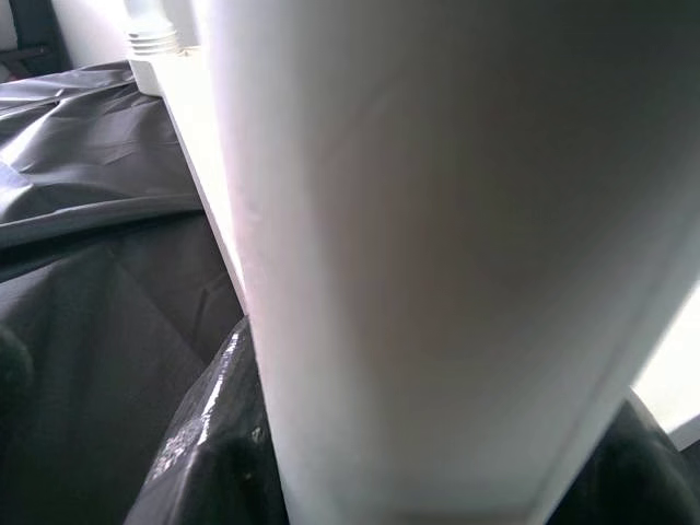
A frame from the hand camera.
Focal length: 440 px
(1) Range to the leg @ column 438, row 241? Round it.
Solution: The camera is 5 centimetres from the leg @ column 438, row 241.
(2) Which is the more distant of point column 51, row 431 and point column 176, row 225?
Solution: Point column 176, row 225 is more distant.
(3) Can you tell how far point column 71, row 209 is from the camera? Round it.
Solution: Close to 25 centimetres.
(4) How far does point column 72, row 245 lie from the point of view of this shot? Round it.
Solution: The depth is 24 centimetres.
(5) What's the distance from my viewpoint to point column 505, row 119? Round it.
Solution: It's roughly 4 centimetres from the lens.
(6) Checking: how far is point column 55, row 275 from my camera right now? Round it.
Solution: About 22 centimetres.
